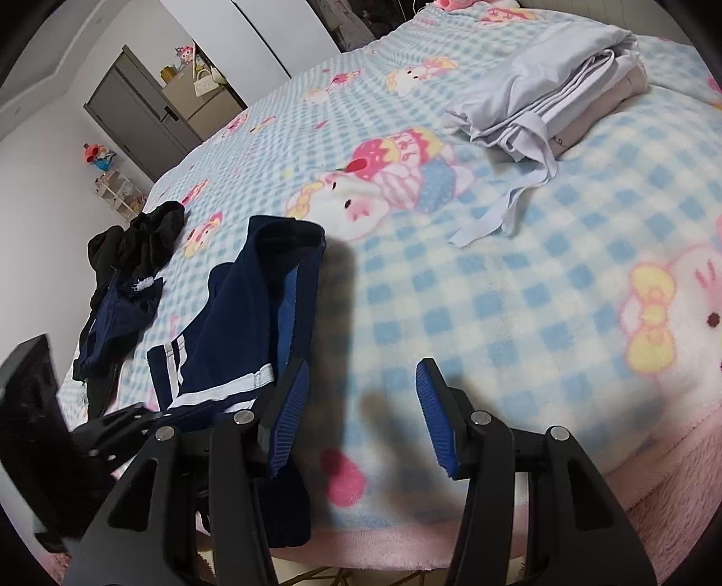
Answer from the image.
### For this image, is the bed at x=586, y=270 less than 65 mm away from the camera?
Nope

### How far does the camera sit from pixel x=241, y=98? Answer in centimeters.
159.7 cm

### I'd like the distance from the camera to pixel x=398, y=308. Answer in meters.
0.170 m

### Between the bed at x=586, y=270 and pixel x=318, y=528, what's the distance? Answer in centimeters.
21.6 cm

